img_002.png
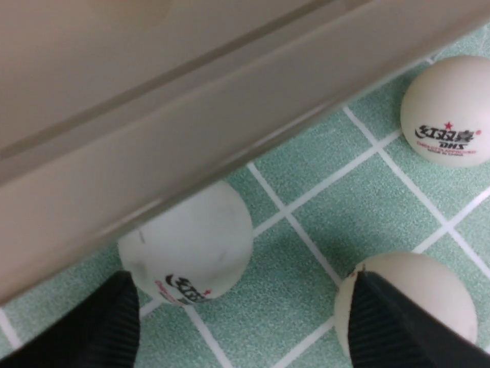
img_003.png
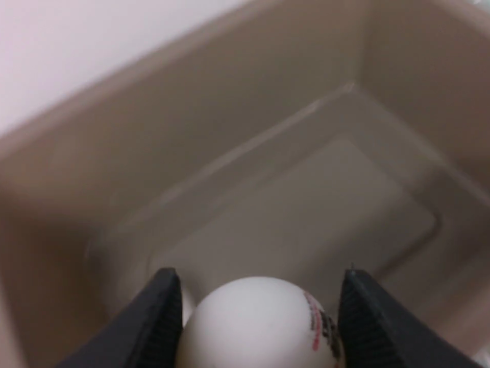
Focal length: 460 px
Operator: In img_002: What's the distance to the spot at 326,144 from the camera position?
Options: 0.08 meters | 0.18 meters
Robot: 0.18 meters
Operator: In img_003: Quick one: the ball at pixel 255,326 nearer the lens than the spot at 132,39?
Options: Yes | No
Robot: Yes
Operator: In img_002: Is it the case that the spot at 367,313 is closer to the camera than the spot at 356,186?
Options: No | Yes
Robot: Yes
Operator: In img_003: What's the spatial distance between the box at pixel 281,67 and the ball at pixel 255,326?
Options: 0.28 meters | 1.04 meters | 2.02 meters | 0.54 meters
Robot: 0.28 meters
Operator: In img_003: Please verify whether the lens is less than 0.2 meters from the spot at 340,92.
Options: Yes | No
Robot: No
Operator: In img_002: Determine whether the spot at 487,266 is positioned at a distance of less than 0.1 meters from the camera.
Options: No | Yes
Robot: No
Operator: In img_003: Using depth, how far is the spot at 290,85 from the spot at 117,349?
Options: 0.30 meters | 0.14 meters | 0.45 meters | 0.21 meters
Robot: 0.30 meters
